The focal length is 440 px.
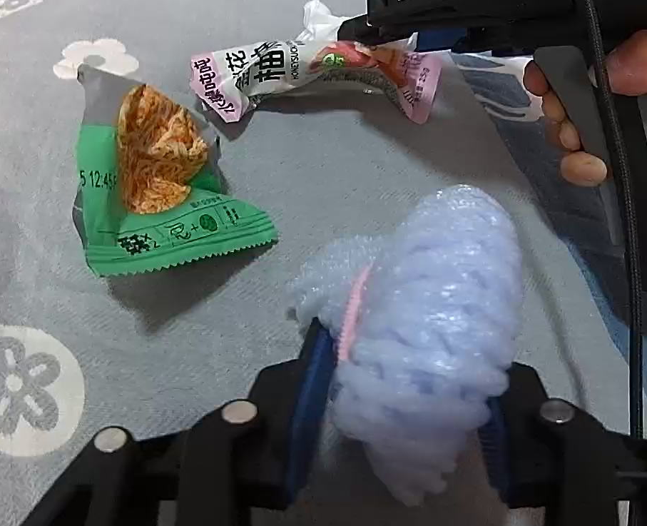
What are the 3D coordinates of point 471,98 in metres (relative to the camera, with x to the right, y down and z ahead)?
(0.087, -0.098, 0.238)

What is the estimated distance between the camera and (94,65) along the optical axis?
18.5 cm

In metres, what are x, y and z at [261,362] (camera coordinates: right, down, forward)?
(-0.019, 0.029, 0.127)

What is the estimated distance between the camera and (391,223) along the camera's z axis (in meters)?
0.172

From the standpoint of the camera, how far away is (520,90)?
253 millimetres

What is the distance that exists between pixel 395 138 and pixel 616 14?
119 millimetres

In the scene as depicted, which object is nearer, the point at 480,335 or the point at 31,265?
the point at 480,335

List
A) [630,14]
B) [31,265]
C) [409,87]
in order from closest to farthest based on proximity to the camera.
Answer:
1. [630,14]
2. [31,265]
3. [409,87]

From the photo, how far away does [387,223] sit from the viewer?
17.1 cm

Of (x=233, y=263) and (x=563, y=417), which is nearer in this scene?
(x=563, y=417)

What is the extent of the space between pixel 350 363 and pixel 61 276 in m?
0.100

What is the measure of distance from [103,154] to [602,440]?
5.18 inches

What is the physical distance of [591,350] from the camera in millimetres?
150

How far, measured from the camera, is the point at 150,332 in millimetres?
125

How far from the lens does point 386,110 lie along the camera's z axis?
21.4cm

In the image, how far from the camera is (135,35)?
206 mm

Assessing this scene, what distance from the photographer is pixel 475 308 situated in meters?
0.086

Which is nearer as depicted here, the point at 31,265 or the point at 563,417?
the point at 563,417

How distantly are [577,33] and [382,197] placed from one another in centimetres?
10.0

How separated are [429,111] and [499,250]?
151mm

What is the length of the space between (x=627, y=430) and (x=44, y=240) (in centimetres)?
22.4

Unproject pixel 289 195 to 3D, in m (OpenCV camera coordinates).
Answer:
(-0.014, -0.026, 0.169)

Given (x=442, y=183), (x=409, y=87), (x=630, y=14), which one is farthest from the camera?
(x=409, y=87)
